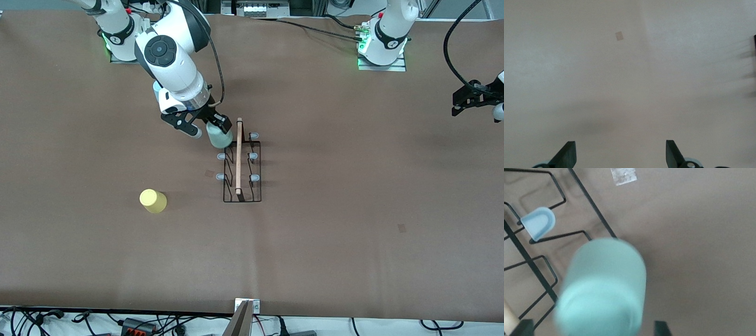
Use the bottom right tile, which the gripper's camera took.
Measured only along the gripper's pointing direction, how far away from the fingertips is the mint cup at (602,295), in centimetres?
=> 3.0 centimetres.
